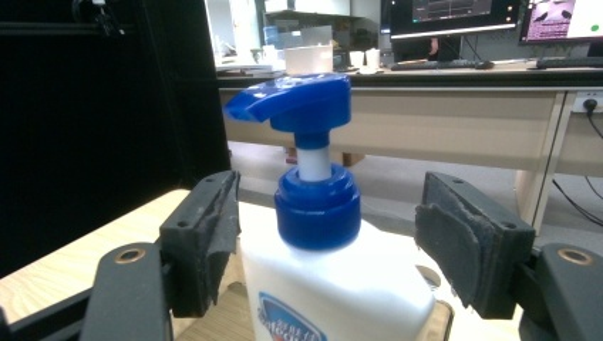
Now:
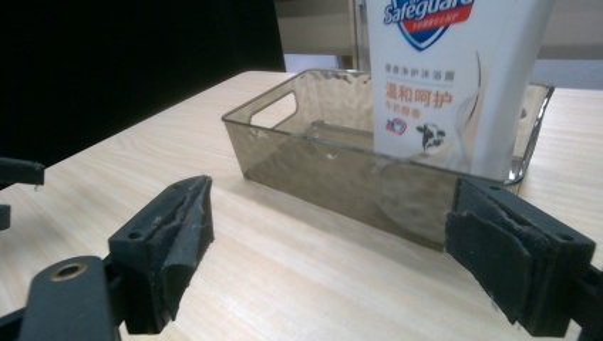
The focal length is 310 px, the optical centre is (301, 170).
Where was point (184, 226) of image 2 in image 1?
on the gripper
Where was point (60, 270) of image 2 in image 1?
on the gripper
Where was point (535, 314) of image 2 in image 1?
on the gripper
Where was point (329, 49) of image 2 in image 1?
[274, 141]
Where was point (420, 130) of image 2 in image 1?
out of view
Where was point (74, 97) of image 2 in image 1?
out of view
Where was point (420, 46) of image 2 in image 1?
out of view
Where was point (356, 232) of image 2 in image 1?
out of view
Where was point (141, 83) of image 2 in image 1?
[67, 176]
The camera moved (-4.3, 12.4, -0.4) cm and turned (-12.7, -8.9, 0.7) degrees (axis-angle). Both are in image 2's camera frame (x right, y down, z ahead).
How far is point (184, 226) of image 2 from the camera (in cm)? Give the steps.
Match in image 1: it moves with the camera, so can't triangulate
Depth by eye ~ 7.7 cm
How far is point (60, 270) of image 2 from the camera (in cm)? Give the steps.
Match in image 1: it moves with the camera, so can't triangulate
Depth by eye ~ 6.2 cm
